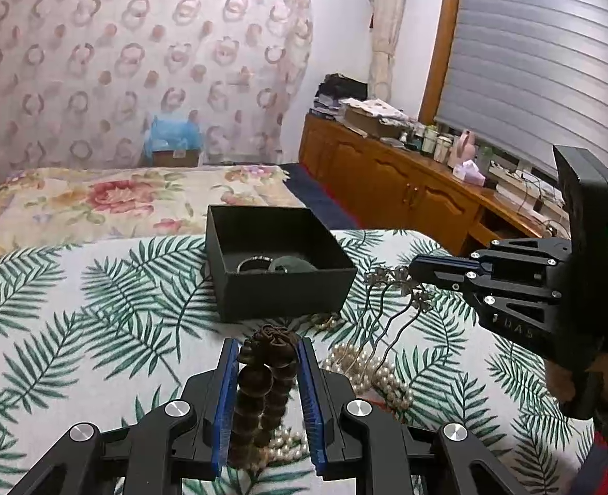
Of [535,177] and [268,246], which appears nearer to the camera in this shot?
[268,246]

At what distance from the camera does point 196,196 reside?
1175mm

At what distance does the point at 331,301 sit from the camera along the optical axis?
0.32m

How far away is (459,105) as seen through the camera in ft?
5.67

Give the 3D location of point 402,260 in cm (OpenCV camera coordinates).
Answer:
(14.9, 1.8, 46.4)

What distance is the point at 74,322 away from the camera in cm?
22.5

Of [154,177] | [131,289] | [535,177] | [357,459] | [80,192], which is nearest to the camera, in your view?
[357,459]

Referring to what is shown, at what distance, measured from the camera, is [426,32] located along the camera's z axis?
5.674 feet

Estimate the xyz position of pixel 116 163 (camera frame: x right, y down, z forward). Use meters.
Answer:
(-1.219, -0.581, 1.791)

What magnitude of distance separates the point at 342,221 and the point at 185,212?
589 mm

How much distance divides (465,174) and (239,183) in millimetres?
1079

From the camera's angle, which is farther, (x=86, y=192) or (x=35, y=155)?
(x=35, y=155)

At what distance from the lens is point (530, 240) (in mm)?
212

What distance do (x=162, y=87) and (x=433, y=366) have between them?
6.919 ft

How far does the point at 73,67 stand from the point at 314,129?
174.3 cm

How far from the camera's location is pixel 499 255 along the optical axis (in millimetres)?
208

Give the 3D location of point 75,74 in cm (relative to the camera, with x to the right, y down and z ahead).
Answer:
(-133.8, -110.0, 135.0)

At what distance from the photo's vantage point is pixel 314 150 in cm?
230.1

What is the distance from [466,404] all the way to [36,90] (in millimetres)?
2310

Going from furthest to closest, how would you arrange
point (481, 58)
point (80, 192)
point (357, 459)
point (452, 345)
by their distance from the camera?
point (481, 58)
point (80, 192)
point (452, 345)
point (357, 459)

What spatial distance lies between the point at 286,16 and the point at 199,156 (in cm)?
119.4

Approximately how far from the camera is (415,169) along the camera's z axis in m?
1.56

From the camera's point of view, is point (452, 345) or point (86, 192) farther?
point (86, 192)
